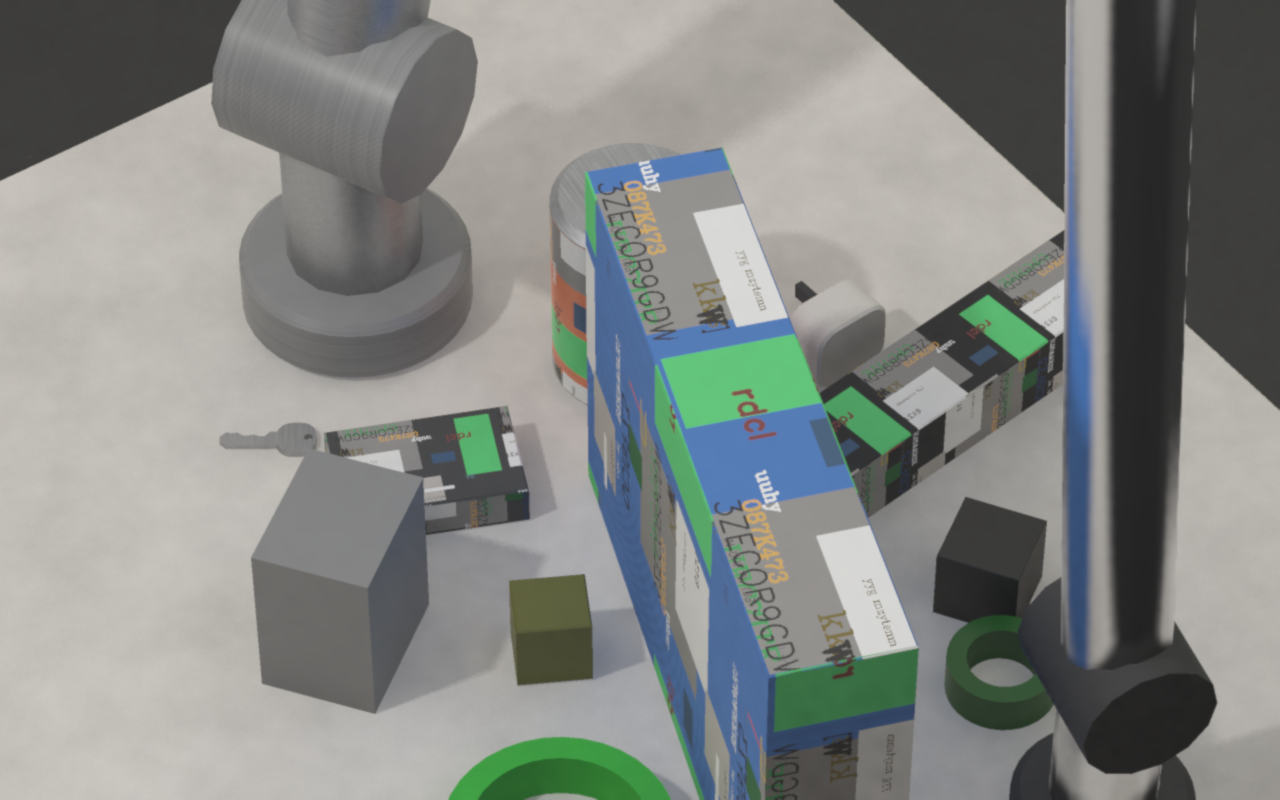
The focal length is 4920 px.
what depth is point column 1097, row 601 at
1) 6.78 m
2) 3.63 m
3) 1.95 m
4) 1.04 m
-> 3
Guess how far the box at column 735, row 501 is from the lens.
1) 1.97 m
2) 3.22 m
3) 1.20 m
4) 5.26 m
-> 1
What's the depth of the key at column 279, row 440 in this frame?
1) 1.19 m
2) 4.25 m
3) 2.25 m
4) 8.02 m
-> 3
Could you estimate how far the block at column 988, row 562 is from the camera?
1) 4.26 m
2) 2.15 m
-> 2
How much distance separates the camera from point column 923, row 327?
1) 2.25 m
2) 23.60 m
3) 4.92 m
4) 10.78 m
-> 1
Depth of point column 451, row 225 from the viewer?
1) 1.09 m
2) 2.30 m
-> 2
Distance of point column 682, row 148 from the lens?
1) 1.16 m
2) 2.39 m
3) 4.91 m
4) 10.12 m
-> 2
What's the distance to point column 71, row 302 from the camera position?
1) 1.10 m
2) 1.59 m
3) 3.36 m
4) 2.31 m
-> 4
